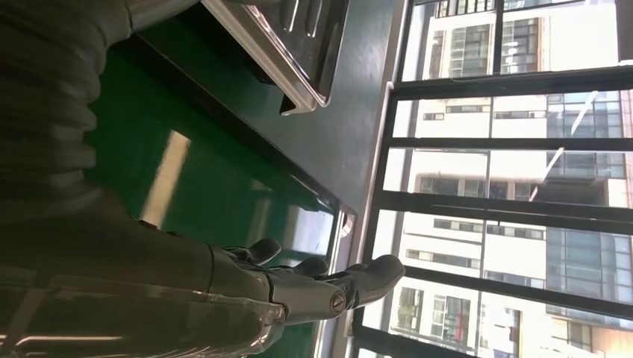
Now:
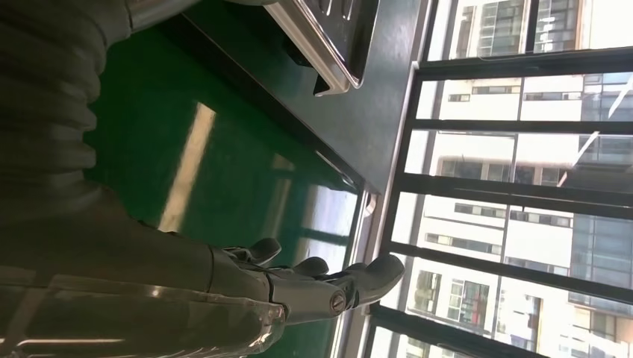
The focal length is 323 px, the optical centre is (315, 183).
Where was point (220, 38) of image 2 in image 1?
[176, 55]
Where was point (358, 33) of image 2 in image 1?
[323, 50]
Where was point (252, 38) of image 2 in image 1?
[213, 56]
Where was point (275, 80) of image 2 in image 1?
[239, 99]
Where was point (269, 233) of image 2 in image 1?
hidden
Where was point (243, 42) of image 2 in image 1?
[203, 59]
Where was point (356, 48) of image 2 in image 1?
[321, 65]
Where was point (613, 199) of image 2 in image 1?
[581, 211]
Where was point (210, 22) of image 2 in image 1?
[165, 38]
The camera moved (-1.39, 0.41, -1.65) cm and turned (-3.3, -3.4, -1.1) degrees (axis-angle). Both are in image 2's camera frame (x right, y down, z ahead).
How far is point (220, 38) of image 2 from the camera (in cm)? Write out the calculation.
Match in image 1: (176, 55)
Lens distortion: small
With the camera's turn undone = (176, 55) rotated by (3.3, 3.4, 1.1) degrees = (198, 34)
Disparity in x = 198 − 220 = -22 px
Pixels from centre = 198 − 315 = -117 px
Depth = (focal length × move right − pixels from centre × move ahead) ÷ disparity = (323 × (-1.39) − (-117) × (-1.65)) ÷ (-22) = (-448.97 − 193.05) ÷ (-22) = -642.02 ÷ (-22) = 29.2 cm
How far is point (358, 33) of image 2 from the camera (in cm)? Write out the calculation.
Match in image 1: (323, 50)
Lens distortion: small
With the camera's turn undone = (323, 50) rotated by (3.3, 3.4, 1.1) degrees = (346, 28)
Disparity in x = 346 − 358 = -12 px
Pixels from centre = 346 − 315 = 31 px
Depth = (focal length × move right − pixels from centre × move ahead) ÷ disparity = (323 × (-1.39) − 31 × (-1.65)) ÷ (-12) = (-448.97 − (-51.15)) ÷ (-12) = -397.82 ÷ (-12) = 33.2 cm
